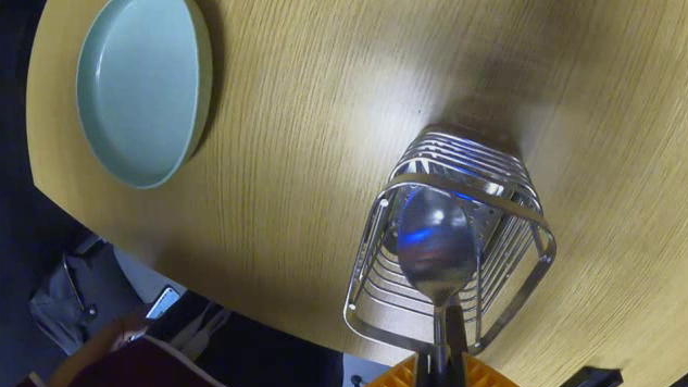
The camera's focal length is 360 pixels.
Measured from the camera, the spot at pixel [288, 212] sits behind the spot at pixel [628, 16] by 0.15 metres.
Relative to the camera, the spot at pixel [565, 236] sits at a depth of 0.20 metres.
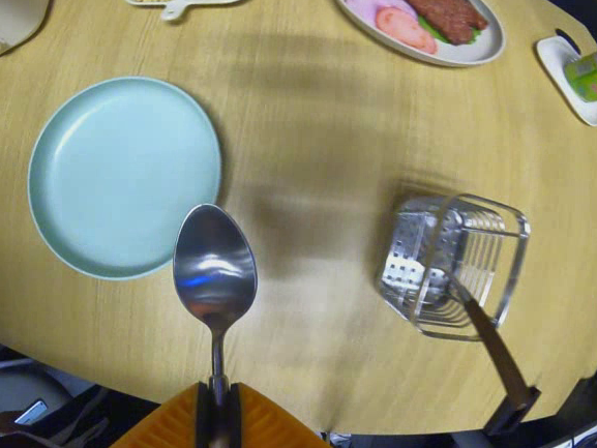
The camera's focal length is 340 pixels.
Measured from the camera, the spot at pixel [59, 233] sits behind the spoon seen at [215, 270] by 0.12 metres.
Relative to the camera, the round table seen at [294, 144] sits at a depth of 0.29 metres.
